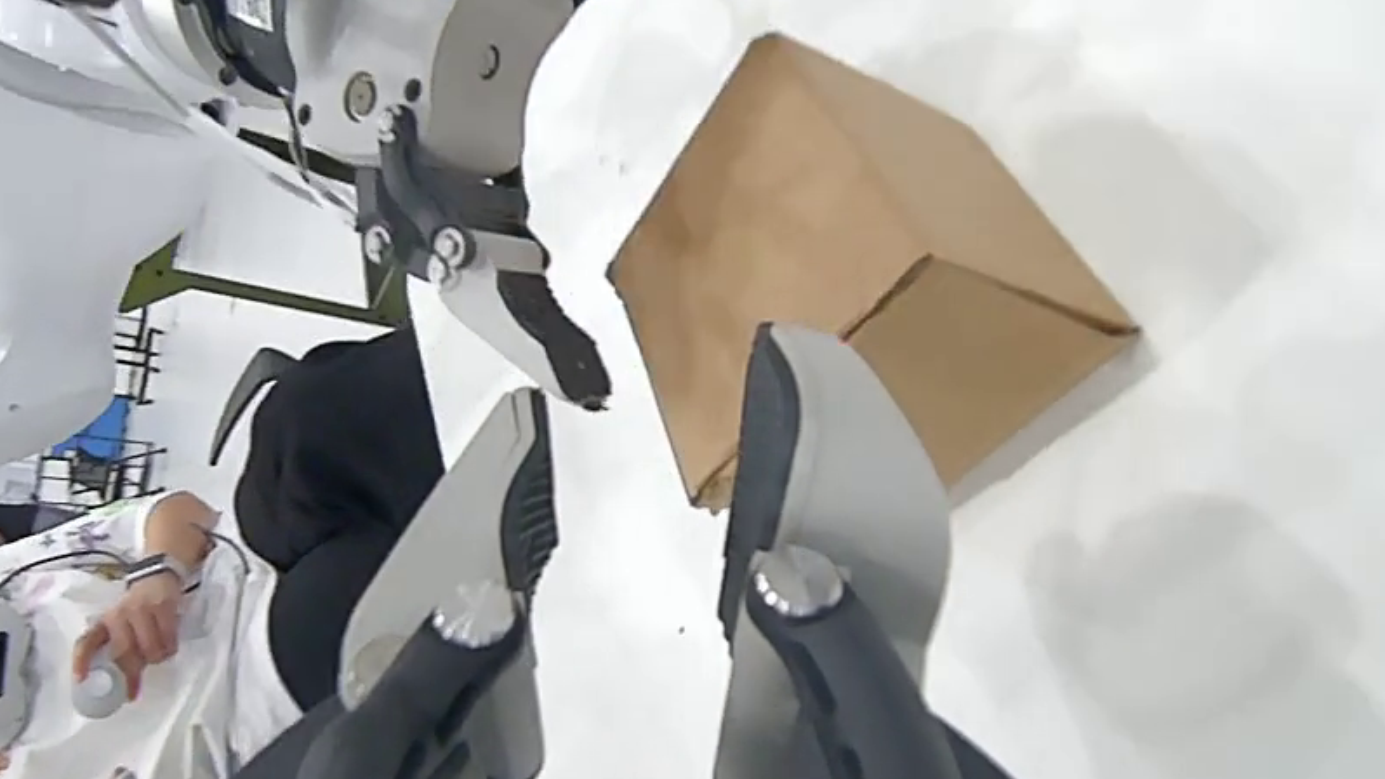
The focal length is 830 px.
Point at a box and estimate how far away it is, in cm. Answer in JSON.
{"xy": [819, 197], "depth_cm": 17.3}
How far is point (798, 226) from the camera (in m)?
0.18
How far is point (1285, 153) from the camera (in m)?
0.17
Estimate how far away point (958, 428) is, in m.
0.19
